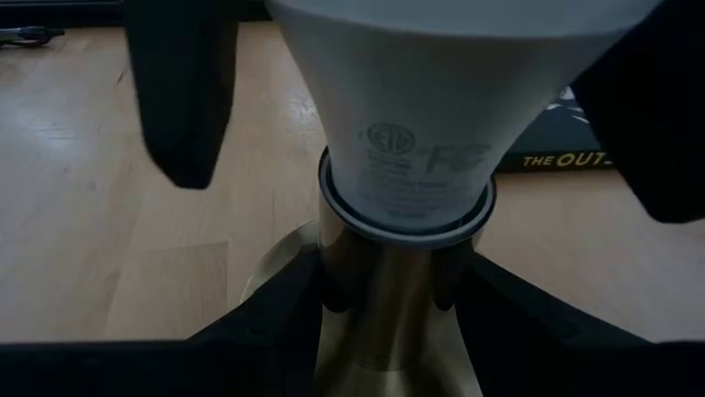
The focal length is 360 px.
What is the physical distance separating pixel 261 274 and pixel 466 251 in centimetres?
8.2

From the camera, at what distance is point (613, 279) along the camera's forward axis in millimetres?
142

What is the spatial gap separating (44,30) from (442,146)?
1.160 feet

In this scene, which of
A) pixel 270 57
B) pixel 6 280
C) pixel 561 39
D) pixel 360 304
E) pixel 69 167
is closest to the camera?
pixel 561 39

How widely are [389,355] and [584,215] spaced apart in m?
0.122

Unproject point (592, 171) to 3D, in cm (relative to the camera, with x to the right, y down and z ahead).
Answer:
(12.7, -1.5, 18.9)

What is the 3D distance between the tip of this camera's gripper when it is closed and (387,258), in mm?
36

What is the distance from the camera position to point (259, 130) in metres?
0.202

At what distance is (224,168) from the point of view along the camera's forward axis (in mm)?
178

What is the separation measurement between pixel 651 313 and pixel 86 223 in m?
0.229

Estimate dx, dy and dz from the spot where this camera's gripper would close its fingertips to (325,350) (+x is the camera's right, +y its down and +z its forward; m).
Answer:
(-0.019, 0.028, 0.002)

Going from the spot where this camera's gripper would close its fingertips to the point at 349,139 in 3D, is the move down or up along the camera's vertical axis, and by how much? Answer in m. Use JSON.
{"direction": "up", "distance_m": 0.029}

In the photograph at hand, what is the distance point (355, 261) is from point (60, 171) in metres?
0.173

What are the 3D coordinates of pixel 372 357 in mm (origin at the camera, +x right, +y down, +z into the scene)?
(5, 47, 106)

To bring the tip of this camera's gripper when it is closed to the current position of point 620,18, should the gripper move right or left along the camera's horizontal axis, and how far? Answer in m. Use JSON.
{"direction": "right", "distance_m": 0.022}

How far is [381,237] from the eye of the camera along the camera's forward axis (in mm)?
71

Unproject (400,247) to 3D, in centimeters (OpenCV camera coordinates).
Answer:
(0.9, 1.0, 7.2)

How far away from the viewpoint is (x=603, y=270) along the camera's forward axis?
0.145m

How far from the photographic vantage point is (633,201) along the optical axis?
174 millimetres

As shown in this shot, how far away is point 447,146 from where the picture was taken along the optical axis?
0.056 m

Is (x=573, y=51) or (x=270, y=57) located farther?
(x=270, y=57)

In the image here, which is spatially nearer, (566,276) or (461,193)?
(461,193)

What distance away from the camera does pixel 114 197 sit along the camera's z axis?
16.1 centimetres

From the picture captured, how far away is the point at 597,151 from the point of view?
0.183 meters

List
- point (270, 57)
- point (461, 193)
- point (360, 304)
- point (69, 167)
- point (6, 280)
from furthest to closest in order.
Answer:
1. point (270, 57)
2. point (69, 167)
3. point (6, 280)
4. point (360, 304)
5. point (461, 193)
